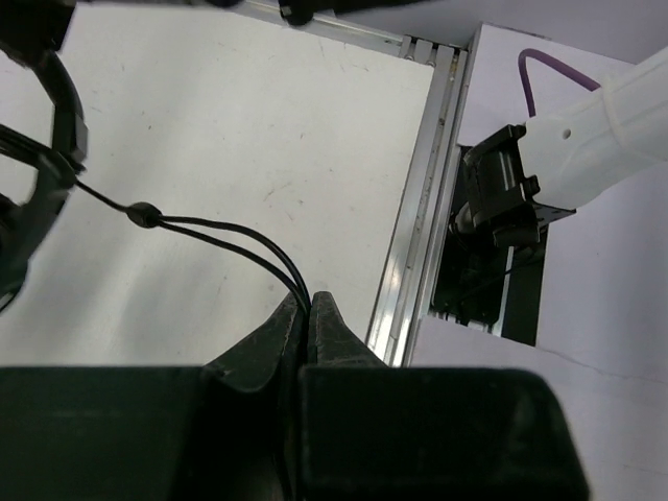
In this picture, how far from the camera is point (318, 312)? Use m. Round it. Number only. 0.12
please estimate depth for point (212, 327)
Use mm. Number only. 406
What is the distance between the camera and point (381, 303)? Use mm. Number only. 424
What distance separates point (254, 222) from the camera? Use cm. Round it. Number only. 44
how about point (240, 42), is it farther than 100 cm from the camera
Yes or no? no
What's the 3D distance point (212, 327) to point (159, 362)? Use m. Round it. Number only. 0.06
